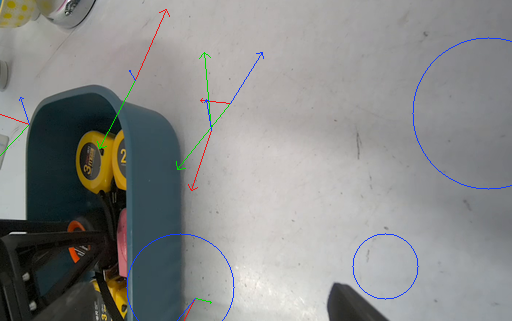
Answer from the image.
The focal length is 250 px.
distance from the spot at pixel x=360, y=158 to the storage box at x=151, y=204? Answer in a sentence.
Between the spot at pixel x=360, y=158 and the storage box at x=151, y=204, the distance is 13.8 cm.
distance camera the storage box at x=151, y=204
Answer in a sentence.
The estimated depth of the storage box at x=151, y=204 from the camera is 16.7 cm.
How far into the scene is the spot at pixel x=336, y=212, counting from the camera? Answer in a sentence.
From the viewpoint of this photo, the spot at pixel x=336, y=212 is 16.1 cm away.
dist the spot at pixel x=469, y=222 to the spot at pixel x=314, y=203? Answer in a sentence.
The direct distance between the spot at pixel x=469, y=222 and the spot at pixel x=314, y=203 works out to 6.9 cm.
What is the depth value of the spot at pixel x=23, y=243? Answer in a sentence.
Relative to the camera, the spot at pixel x=23, y=243 sits at a depth of 13.4 cm.
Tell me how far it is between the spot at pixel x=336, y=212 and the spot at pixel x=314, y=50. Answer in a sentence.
The distance from the spot at pixel x=336, y=212 to the spot at pixel x=314, y=50 is 9.4 cm.
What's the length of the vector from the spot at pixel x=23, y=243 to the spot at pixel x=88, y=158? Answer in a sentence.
Taking depth into account, the spot at pixel x=23, y=243 and the spot at pixel x=88, y=158 are 10.5 cm apart.
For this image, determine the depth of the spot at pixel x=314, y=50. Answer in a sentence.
The estimated depth of the spot at pixel x=314, y=50 from the camera is 16.4 cm.
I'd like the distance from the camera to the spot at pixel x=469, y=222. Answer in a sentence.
From where the picture was taken, the spot at pixel x=469, y=222 is about 13.8 cm away.
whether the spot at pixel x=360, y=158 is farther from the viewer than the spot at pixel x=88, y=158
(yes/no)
No
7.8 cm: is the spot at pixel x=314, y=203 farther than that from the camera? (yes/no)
Yes
